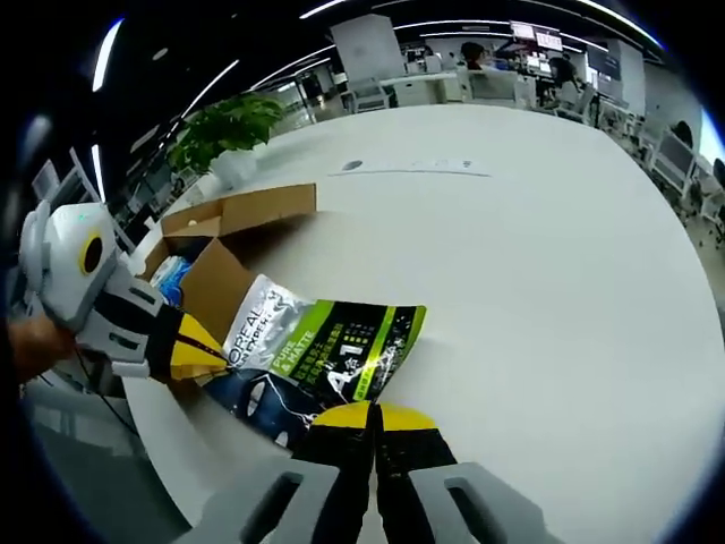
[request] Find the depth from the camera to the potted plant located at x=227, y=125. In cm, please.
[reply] 44.9 cm.
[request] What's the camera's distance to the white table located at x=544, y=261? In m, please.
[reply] 0.187 m.
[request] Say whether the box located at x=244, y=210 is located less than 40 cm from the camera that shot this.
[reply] Yes.
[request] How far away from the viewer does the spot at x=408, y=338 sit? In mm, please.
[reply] 156 mm.
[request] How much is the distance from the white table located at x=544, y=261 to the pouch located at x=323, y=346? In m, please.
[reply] 0.213 m.
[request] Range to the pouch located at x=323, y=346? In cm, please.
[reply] 16.8 cm.
